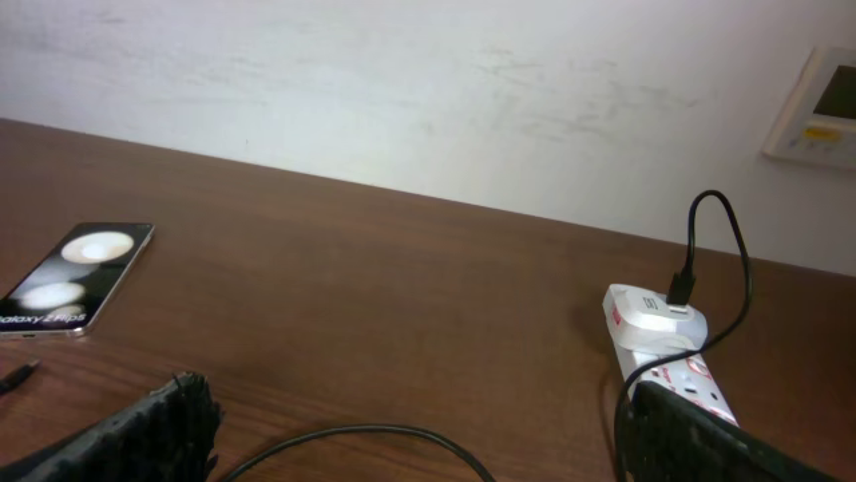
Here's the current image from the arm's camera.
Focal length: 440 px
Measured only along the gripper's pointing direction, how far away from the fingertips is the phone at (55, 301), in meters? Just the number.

0.213

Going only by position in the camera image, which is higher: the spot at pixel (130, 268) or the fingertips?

the spot at pixel (130, 268)

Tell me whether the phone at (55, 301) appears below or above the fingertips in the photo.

above

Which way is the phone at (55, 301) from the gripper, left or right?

left

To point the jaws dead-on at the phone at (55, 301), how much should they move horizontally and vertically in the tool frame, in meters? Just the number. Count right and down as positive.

-0.291, 0.113

